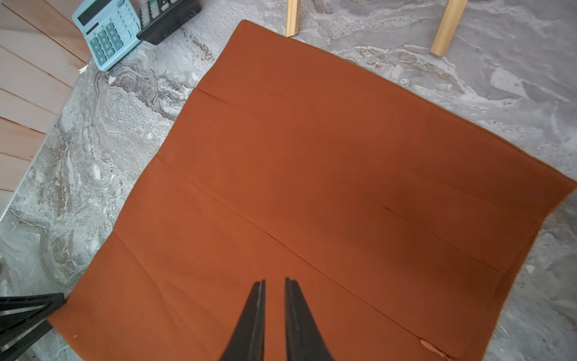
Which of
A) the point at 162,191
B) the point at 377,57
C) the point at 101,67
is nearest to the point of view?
the point at 377,57

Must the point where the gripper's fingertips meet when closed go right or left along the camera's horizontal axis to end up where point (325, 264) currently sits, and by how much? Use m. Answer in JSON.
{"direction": "right", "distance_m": 0.047}

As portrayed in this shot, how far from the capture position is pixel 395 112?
0.731 feet

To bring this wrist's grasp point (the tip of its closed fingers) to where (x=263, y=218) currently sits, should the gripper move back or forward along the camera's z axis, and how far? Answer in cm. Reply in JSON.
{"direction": "forward", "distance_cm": 14.1}

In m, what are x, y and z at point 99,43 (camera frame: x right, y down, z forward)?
(-0.359, -0.251, 0.402)

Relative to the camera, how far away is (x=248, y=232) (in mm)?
236

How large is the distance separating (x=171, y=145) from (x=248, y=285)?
8.47 inches

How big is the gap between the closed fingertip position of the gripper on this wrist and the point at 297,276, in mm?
124

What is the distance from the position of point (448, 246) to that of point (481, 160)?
0.08 m

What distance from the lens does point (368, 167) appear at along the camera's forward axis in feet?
0.71

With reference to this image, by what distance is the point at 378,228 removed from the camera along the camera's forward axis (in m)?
0.20

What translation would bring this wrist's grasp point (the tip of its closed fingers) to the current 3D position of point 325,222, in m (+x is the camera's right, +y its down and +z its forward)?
(0.049, -0.007, 0.120)

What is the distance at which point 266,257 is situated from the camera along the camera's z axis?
224 millimetres

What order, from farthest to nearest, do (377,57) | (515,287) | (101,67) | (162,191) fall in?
(101,67)
(162,191)
(377,57)
(515,287)

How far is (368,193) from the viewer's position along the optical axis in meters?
0.21

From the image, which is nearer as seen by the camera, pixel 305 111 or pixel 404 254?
pixel 404 254

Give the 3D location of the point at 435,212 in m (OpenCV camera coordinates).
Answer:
(0.147, 0.030, 0.189)

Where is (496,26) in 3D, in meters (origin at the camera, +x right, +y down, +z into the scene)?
(0.233, -0.150, 0.215)

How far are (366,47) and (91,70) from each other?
0.54 m

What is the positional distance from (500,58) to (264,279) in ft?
1.07

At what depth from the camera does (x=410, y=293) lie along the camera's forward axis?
0.587 feet

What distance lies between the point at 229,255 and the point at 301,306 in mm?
174

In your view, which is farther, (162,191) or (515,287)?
(162,191)

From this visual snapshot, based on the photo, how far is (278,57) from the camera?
290 mm

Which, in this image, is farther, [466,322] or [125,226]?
[125,226]

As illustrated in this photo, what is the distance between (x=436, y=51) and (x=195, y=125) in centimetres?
31.0

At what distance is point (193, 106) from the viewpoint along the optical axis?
0.31 m
